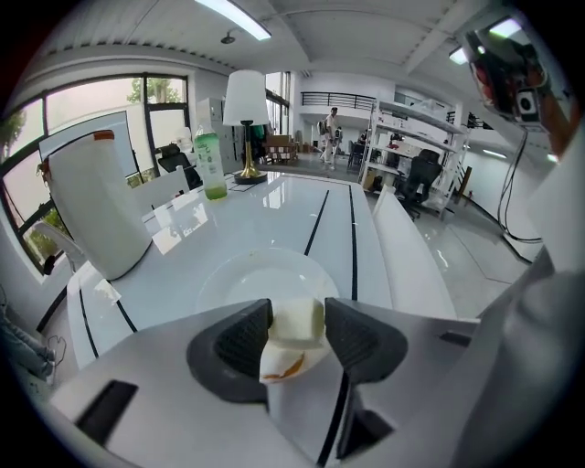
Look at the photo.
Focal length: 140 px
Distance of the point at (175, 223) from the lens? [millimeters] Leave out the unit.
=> 248
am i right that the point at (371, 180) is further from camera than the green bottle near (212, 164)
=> yes
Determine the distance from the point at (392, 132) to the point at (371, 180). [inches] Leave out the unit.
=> 48.9
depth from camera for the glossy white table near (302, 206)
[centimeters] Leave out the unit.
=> 31.8
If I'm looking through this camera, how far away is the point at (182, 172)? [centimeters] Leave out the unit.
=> 52.7
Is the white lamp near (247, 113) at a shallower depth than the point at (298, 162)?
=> yes
